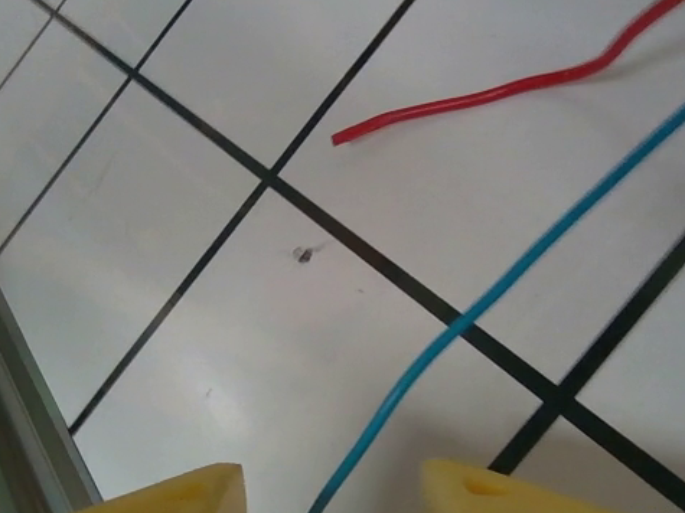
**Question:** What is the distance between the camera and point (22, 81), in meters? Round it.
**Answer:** 0.28 m

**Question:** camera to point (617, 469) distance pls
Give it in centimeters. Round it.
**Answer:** 10 cm

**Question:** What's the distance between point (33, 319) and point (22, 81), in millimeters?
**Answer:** 143 mm

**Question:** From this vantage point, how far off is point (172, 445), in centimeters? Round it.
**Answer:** 15 cm

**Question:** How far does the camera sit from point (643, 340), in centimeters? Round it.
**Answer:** 10 cm

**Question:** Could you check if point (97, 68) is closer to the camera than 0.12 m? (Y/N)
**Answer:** N

